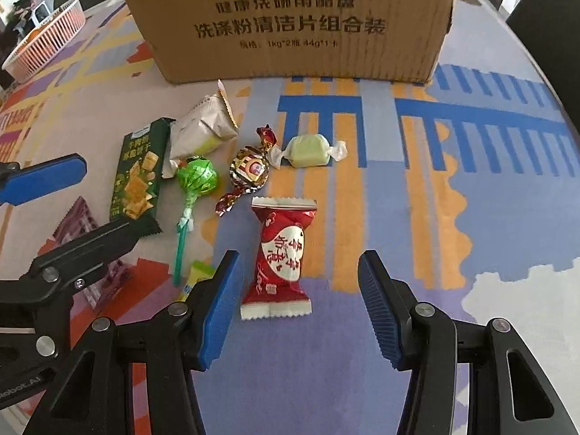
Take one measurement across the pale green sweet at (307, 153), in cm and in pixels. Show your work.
Actual span ~ 2.0 cm
Edge pixels: (306, 134), (308, 166)
Span in pixels = sqrt((308 - 306)**2 + (166 - 134)**2) = 32 px
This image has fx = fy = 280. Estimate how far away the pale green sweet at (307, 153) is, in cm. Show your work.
Distance = focal length * actual span / span in pixels = 280 * 2.0 / 32 = 17.5 cm
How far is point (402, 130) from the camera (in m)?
0.181
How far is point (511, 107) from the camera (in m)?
0.187
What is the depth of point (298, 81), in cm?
21.2
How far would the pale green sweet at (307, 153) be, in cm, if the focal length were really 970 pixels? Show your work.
Distance = focal length * actual span / span in pixels = 970 * 2.0 / 32 = 60.6 cm
